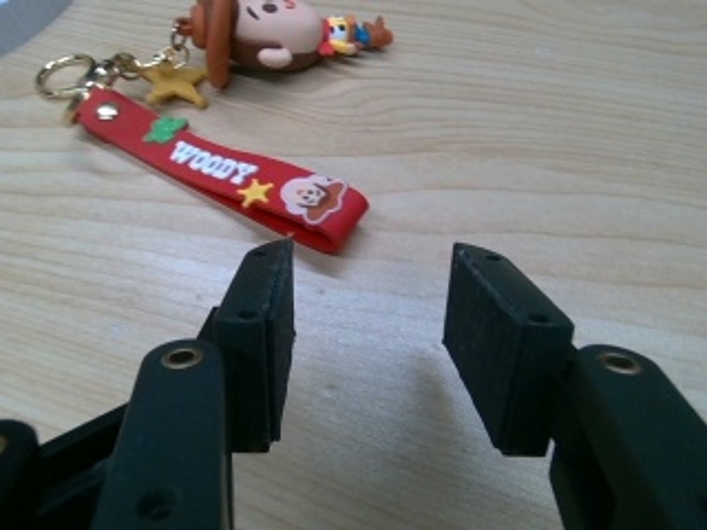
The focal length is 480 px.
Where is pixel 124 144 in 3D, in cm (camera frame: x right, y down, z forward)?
(-7.5, -4.0, 15.4)

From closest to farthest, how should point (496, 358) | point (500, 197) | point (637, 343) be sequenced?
point (496, 358) < point (637, 343) < point (500, 197)

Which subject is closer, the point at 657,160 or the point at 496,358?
the point at 496,358

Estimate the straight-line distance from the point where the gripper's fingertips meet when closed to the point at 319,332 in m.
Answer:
0.021

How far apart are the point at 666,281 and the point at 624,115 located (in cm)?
6.6

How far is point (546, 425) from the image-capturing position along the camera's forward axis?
77 millimetres

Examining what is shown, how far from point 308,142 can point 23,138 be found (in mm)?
99

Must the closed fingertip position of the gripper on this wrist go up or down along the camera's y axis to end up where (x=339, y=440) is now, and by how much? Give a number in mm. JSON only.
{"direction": "down", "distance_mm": 34}

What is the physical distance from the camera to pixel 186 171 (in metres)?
0.145

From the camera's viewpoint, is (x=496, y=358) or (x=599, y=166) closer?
(x=496, y=358)

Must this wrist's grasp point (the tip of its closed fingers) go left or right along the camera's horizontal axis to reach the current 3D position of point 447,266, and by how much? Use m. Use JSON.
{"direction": "right", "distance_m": 0.022}

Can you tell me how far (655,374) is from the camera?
6.7 centimetres

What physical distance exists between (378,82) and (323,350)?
104 mm

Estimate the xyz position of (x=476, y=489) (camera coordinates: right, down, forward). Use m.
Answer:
(0.027, 0.050, 0.107)

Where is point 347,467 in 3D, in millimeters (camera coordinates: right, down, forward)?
(-1, 46, 109)

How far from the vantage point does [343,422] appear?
0.114 m

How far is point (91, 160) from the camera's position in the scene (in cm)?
15.5

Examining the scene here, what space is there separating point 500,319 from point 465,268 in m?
0.017

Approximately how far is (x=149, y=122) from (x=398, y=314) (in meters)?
0.105

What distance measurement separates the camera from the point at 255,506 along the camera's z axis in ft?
0.341

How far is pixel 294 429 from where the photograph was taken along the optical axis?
0.113 metres

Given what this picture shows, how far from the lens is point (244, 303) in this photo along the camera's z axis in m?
0.075

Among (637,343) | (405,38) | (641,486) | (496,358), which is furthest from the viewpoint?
(405,38)

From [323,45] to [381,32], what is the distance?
23 mm

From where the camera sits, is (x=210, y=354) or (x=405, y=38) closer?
(x=210, y=354)

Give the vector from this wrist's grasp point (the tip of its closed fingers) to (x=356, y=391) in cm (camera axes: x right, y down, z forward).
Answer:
(-0.3, 2.5, 0.5)

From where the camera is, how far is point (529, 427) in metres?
0.077
